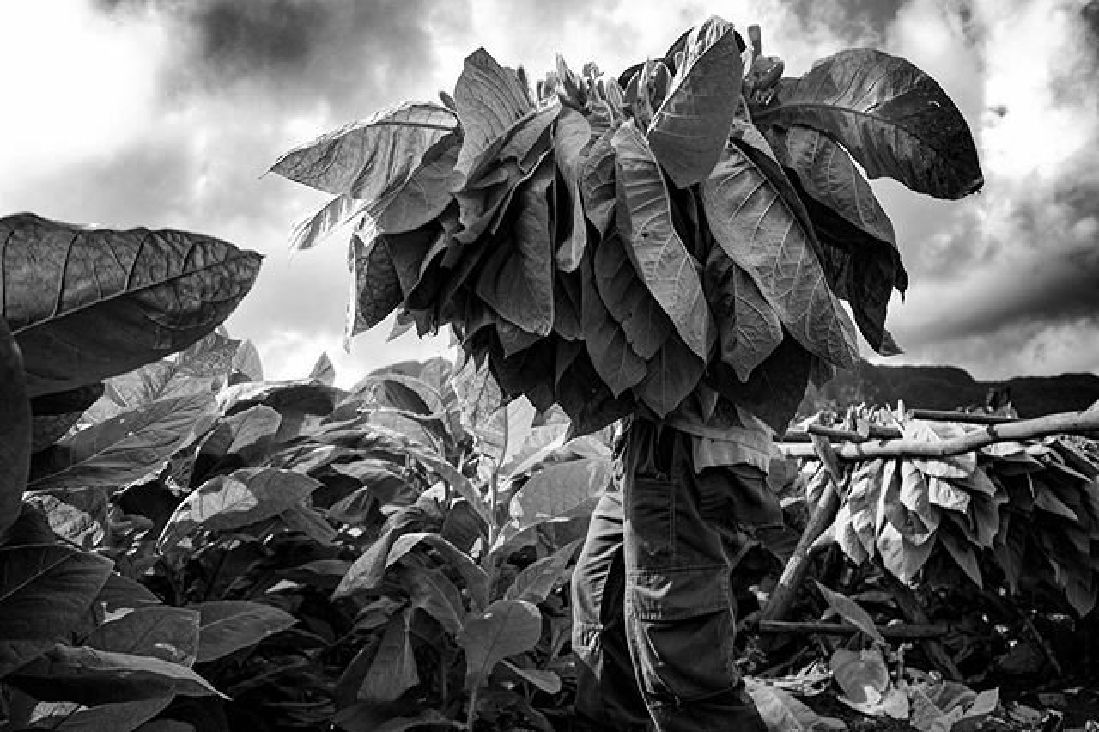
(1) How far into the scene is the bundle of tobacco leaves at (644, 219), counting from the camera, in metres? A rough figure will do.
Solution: About 2.65 m
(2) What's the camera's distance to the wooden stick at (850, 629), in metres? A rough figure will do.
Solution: About 4.67 m
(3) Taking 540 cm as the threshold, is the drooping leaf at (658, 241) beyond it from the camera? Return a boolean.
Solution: False
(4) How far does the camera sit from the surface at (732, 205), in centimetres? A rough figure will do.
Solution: About 272 cm
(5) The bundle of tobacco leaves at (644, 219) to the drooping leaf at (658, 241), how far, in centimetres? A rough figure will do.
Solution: About 5 cm
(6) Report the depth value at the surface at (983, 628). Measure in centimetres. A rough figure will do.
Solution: About 493 cm
